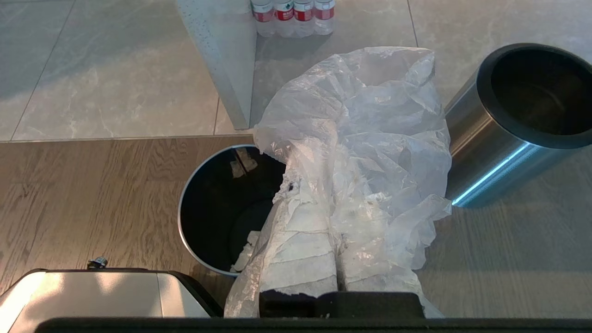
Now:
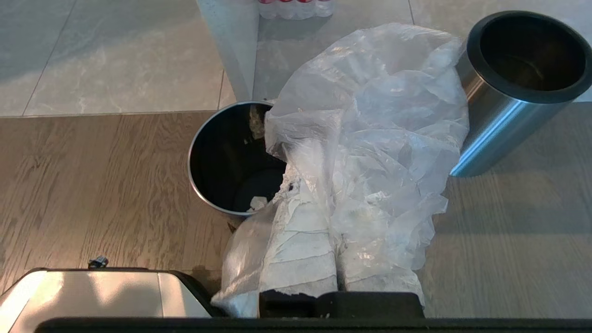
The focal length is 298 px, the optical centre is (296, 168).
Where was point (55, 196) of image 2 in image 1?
[43, 227]
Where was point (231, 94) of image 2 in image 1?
[227, 118]
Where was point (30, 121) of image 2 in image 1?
[18, 146]
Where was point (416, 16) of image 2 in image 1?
[419, 35]
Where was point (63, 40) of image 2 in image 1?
[54, 59]
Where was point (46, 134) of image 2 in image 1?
[35, 160]
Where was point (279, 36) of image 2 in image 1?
[278, 55]
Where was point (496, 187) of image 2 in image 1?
[505, 219]
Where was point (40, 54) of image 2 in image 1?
[30, 74]
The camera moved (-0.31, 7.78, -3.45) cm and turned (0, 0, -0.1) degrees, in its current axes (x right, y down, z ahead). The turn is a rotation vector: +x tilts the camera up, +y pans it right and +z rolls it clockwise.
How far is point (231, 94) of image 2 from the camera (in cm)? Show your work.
Match in image 1: (227, 118)
Lens distortion: small
With the camera's turn undone = (227, 118) rotated by (0, 0, 0.1) degrees = (227, 118)
Disparity in y = 118 - 94 = 24 px
Pixels from centre = 118 - 168 = -50 px
Depth = (focal length · move down - pixels from centre · move ahead) / disparity = (298 · 7.78 - (-50) · (-3.45)) / 24 = (2318.44 - 172.5) / 24 = 2145.94 / 24 = 89.4 cm
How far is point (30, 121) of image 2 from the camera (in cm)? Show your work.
Match in image 1: (18, 146)
Lens distortion: small
With the camera's turn undone = (18, 146) rotated by (0, 0, 0.1) degrees = (18, 146)
Disparity in y = 146 - 121 = 25 px
Pixels from centre = 146 - 168 = -22 px
Depth = (focal length · move down - pixels from centre · move ahead) / disparity = (298 · 7.78 - (-22) · (-3.45)) / 25 = (2318.44 - 75.9) / 25 = 2242.54 / 25 = 89.7 cm
